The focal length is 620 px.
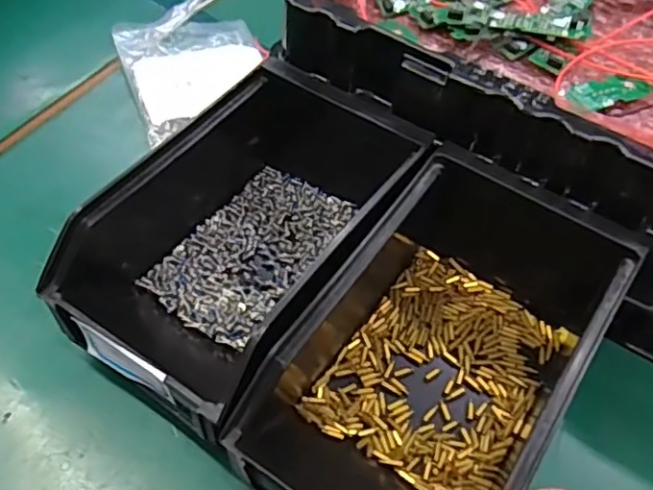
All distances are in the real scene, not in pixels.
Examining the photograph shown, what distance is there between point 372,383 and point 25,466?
16.0cm

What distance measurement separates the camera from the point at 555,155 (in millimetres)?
280

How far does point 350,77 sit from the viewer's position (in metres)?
0.325

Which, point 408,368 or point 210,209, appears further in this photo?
point 210,209

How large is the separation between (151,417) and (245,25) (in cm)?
31.2

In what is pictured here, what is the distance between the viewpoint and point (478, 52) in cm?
34.6

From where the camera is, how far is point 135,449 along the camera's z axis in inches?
11.07

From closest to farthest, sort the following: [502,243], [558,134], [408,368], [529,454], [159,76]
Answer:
1. [529,454]
2. [558,134]
3. [408,368]
4. [502,243]
5. [159,76]

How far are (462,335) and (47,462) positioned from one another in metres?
0.205

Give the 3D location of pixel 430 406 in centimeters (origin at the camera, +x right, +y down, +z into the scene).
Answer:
(5.0, 7.8, 29.6)

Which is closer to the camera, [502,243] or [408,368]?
[408,368]

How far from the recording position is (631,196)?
0.273 metres

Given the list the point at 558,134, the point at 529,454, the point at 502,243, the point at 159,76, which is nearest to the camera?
the point at 529,454

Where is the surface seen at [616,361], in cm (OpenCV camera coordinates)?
(15.1, 6.1, 31.8)

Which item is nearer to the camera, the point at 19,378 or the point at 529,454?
the point at 529,454

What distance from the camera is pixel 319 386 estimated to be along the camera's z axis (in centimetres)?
29.4

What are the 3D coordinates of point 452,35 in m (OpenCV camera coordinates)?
(0.072, -0.120, 0.352)

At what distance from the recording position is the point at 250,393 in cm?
23.2

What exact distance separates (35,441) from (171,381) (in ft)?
0.271

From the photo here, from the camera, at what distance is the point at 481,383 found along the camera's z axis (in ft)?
0.999

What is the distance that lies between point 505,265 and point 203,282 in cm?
16.5

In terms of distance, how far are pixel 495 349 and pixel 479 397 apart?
2.9 cm

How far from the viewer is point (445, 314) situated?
32.6 centimetres
